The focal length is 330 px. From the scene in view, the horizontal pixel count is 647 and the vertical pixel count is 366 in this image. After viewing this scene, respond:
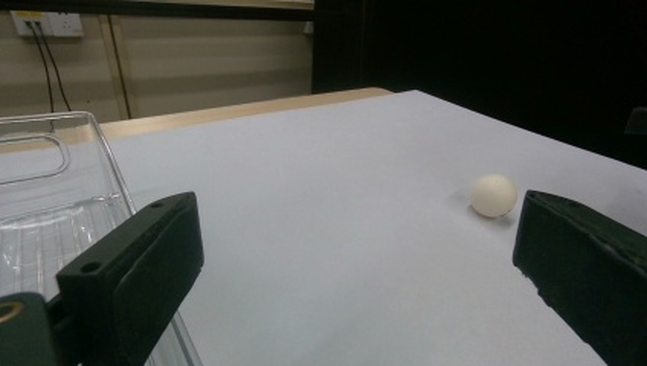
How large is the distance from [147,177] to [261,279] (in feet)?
0.54

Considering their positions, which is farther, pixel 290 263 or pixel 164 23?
pixel 164 23

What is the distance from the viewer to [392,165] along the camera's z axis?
379mm

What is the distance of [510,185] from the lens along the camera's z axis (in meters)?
0.29

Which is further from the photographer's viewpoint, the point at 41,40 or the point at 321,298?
the point at 41,40

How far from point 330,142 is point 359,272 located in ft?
0.70

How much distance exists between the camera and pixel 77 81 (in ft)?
4.04

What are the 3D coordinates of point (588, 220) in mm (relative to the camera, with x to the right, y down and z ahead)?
(54, 8, 67)

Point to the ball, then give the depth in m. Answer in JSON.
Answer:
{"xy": [492, 195], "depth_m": 0.288}

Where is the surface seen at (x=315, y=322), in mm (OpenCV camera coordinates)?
(-5, 83, 197)

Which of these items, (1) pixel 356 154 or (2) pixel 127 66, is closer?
(1) pixel 356 154

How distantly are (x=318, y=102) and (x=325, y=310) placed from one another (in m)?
0.45

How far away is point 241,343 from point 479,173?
320mm

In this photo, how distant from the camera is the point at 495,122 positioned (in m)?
0.55

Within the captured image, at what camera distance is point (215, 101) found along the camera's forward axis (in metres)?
1.59

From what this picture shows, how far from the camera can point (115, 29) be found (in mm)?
1230

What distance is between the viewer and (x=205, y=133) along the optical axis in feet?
1.30

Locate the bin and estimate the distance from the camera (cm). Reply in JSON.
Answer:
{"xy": [46, 199], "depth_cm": 25.1}

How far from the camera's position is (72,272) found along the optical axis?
5.2cm
